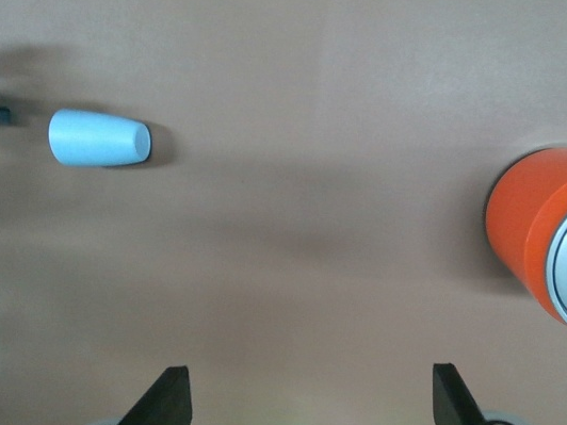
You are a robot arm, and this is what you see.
The cup seen at (98, 137) measures 7 cm across.
Along the camera's viewing axis, the cup seen at (98, 137) is 54 cm out.
